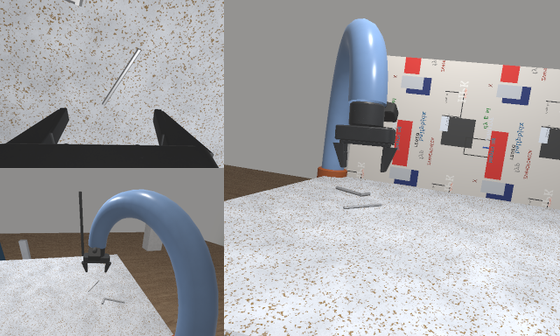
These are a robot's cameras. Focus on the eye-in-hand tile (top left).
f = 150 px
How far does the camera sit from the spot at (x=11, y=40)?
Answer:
17.0 cm.
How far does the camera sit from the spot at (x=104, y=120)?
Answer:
21.1 cm.
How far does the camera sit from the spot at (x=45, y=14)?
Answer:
15.8 cm.
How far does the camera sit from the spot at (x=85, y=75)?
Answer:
18.4 cm.
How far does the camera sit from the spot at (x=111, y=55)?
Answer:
17.2 cm.
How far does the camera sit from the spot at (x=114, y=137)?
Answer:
22.4 cm.
